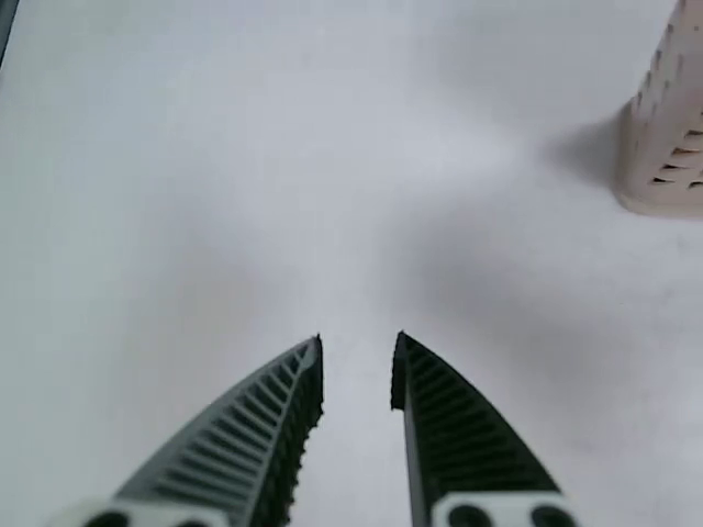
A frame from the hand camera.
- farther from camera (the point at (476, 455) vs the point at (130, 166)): The point at (130, 166)
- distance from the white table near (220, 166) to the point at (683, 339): 29 cm
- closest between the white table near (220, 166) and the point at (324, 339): The point at (324, 339)
